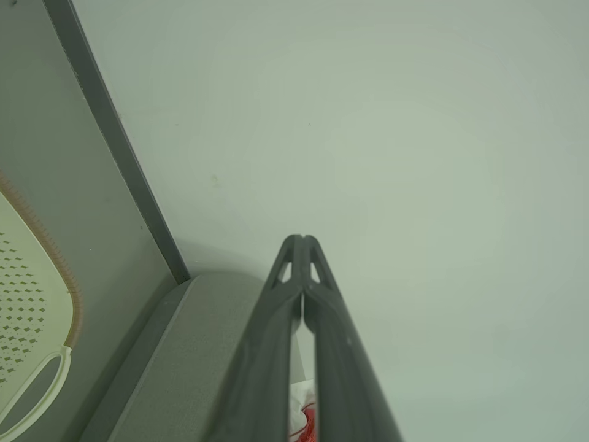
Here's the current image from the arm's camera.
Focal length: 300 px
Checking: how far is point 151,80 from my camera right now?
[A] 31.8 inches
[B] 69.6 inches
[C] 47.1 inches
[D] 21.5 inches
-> D
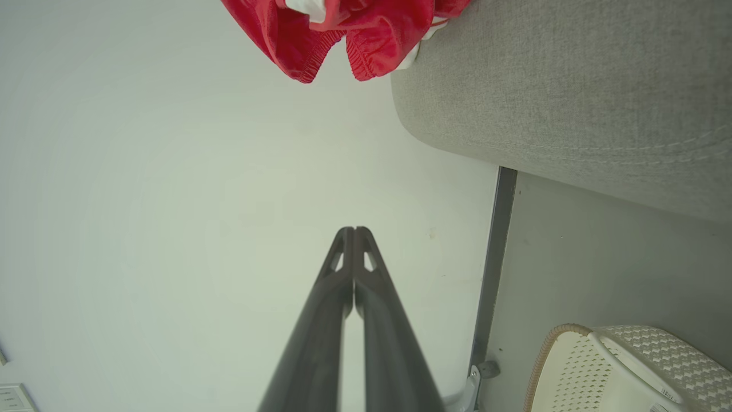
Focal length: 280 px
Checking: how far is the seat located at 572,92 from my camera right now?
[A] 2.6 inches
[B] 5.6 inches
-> B
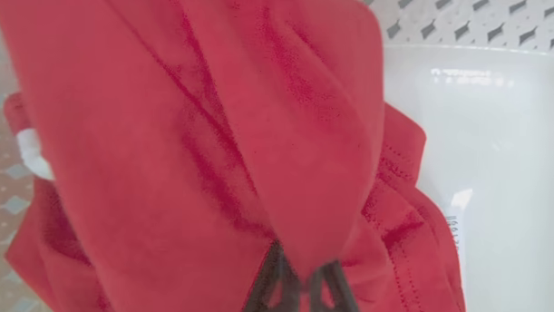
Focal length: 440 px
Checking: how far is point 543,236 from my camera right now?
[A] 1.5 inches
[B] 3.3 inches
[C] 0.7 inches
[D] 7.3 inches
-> D
